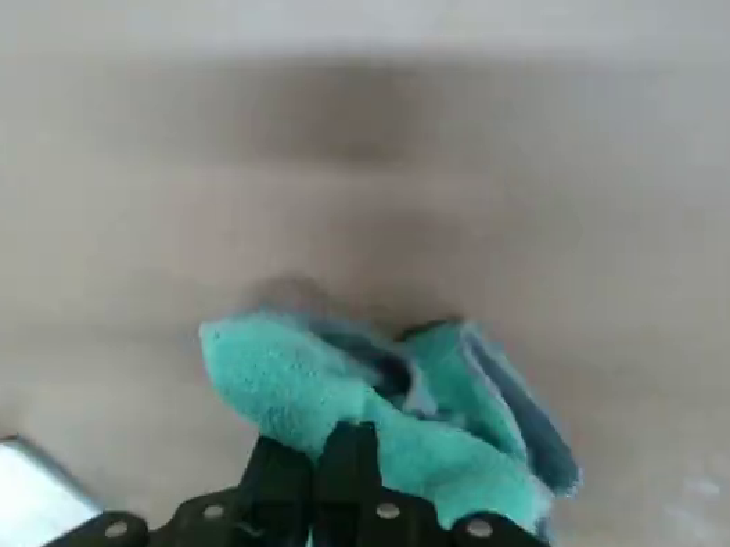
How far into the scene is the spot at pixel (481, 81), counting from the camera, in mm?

171 millimeters.

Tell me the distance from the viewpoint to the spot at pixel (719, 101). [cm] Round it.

17 centimeters.

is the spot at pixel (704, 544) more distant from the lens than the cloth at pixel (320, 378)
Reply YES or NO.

YES.

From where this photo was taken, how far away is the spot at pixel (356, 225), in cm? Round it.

19 centimeters.

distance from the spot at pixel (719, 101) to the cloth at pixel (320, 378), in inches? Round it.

6 inches.

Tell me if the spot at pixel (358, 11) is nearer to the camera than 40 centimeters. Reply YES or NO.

YES.

